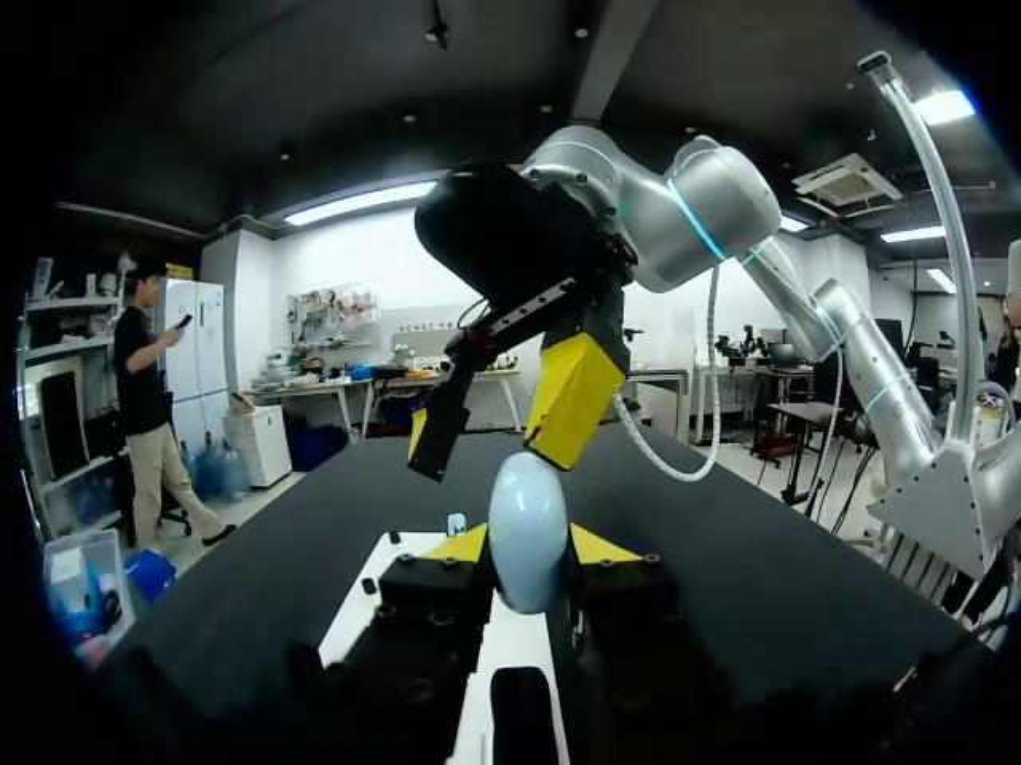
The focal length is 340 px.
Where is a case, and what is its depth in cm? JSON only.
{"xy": [527, 531], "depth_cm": 9.1}
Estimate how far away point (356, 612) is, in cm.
19.3
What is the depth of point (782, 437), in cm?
243.1
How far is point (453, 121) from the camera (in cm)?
223.0
